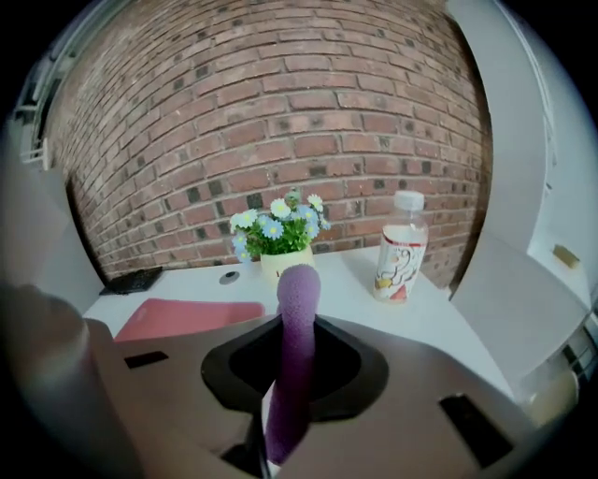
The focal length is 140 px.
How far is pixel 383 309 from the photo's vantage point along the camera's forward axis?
0.214 m

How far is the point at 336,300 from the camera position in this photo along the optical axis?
9.92 inches

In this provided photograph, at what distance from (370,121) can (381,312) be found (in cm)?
45.1

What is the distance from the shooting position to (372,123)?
283 mm

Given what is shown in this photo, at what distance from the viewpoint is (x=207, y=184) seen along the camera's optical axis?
334 mm

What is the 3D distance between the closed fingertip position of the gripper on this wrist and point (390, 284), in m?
0.181

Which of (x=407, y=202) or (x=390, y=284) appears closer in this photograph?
(x=407, y=202)

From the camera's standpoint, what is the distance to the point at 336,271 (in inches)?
12.88

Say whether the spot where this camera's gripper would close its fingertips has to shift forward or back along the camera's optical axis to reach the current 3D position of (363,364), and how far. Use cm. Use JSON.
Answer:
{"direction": "back", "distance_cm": 6.1}

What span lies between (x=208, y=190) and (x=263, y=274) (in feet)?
0.916

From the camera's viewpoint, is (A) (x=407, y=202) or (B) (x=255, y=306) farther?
(B) (x=255, y=306)

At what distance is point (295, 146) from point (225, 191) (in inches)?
8.63

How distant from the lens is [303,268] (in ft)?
0.351

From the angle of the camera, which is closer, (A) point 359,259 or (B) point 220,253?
(A) point 359,259

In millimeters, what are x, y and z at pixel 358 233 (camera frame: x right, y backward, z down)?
(184, -422, -35)

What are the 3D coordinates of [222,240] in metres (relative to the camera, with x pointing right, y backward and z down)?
(-0.240, -0.410, -0.012)

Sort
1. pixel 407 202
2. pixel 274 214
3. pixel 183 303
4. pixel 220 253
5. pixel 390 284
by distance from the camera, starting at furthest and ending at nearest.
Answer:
pixel 220 253
pixel 183 303
pixel 274 214
pixel 390 284
pixel 407 202

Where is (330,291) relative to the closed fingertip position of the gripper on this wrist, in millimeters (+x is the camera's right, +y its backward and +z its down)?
(69, -169, 42)

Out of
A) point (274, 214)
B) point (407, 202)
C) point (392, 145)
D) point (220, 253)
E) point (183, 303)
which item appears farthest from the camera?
point (220, 253)

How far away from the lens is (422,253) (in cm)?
16.5

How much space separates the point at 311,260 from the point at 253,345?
9.68 inches

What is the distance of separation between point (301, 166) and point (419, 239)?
304mm

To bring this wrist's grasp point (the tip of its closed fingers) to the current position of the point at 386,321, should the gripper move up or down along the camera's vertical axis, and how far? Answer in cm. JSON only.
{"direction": "down", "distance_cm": 7.2}

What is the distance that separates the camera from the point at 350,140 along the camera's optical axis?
30.6cm

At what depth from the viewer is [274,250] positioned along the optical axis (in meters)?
0.285

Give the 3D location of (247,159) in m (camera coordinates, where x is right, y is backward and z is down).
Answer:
(-0.133, -0.316, -0.217)

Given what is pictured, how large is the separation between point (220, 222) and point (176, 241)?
0.676ft
